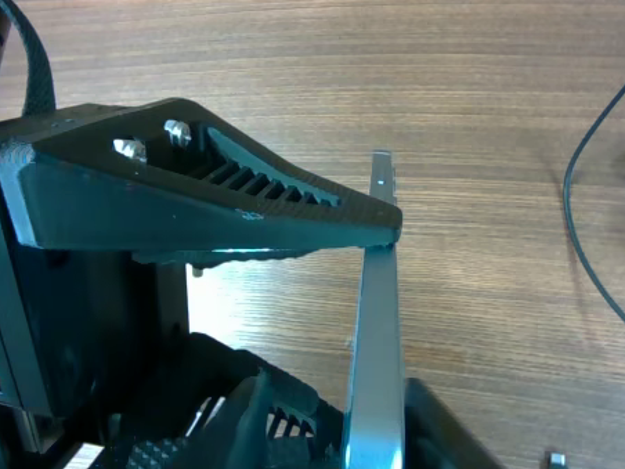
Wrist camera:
From the viewpoint of this photo, the point at column 385, row 246 is 10.9 cm away.
Out of the point at column 513, row 278 and the point at column 237, row 155, closest to the camera is the point at column 237, row 155.
The distance between the lens and the point at column 582, row 439 is 28.6 cm.
The range from the camera to the point at column 303, row 115 is 43.0 cm.
